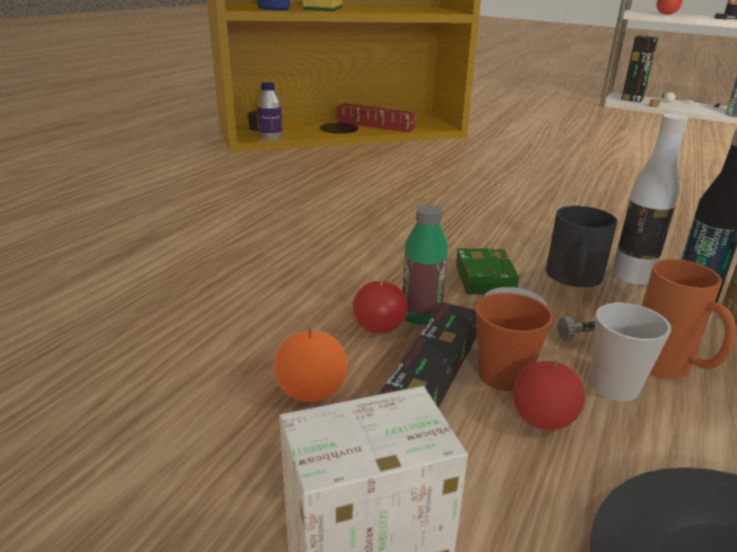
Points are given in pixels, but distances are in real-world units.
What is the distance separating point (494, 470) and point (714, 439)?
22.8cm

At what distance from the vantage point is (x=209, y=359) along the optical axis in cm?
67.2

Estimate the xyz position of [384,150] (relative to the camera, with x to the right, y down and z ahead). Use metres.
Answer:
(0.040, -0.290, 1.408)

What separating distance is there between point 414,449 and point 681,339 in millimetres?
421

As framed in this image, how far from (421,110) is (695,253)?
1.020 m

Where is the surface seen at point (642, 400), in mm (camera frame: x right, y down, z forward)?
(290, 131, 620)

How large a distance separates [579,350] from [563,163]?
0.774m

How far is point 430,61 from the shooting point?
160.3 cm

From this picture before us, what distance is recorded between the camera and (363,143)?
1452 millimetres

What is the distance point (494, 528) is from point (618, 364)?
224 millimetres

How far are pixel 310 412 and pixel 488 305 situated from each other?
326mm

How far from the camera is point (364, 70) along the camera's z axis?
1560mm

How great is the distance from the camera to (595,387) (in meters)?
0.632

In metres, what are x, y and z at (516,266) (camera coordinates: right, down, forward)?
(0.221, -0.013, 0.891)

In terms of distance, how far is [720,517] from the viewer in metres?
0.478

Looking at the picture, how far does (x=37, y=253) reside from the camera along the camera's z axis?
0.894 metres

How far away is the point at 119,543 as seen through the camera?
0.460 meters

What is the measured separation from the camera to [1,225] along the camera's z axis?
97.9 centimetres
